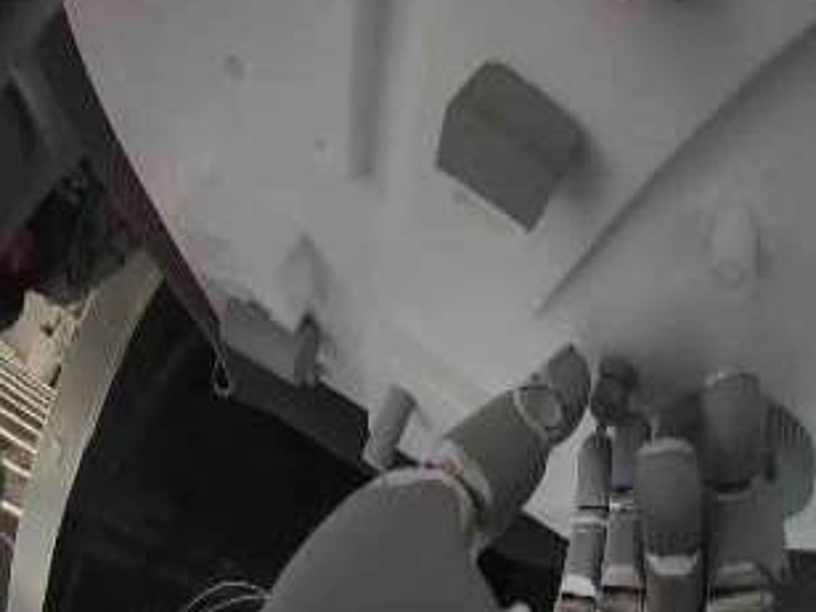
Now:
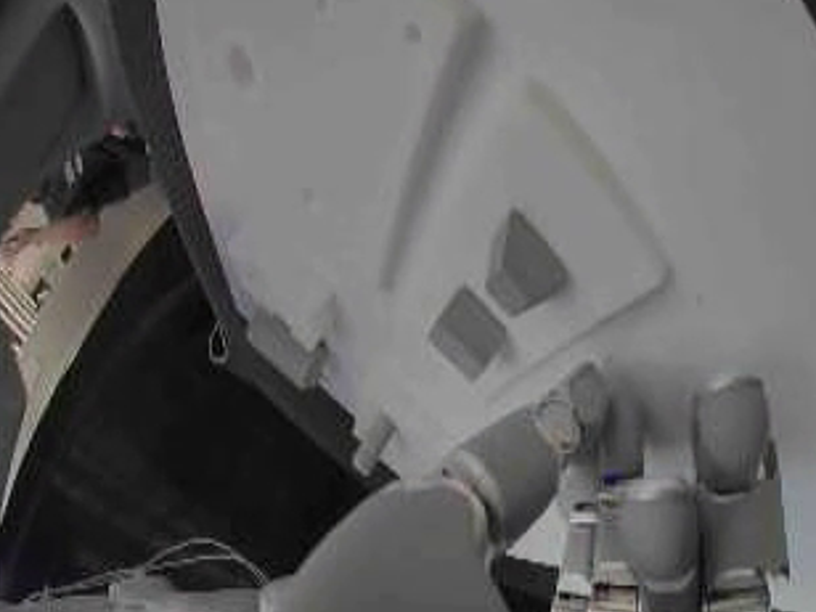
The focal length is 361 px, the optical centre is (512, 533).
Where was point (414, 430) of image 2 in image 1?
[438, 399]
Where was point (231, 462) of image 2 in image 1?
[256, 494]
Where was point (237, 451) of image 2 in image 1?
[260, 482]
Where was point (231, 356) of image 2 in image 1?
[238, 385]
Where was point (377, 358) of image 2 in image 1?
[376, 312]
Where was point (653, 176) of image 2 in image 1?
out of view
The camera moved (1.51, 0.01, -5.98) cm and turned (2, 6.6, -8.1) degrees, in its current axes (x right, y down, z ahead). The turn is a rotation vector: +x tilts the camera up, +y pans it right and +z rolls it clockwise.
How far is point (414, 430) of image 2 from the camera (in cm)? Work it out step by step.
Match in image 1: (438, 399)
Lens distortion: too large to triangulate
Depth ≈ 25.3 cm
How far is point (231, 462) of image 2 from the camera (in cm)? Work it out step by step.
Match in image 1: (256, 494)
Lens distortion: too large to triangulate
Depth ≈ 65.6 cm
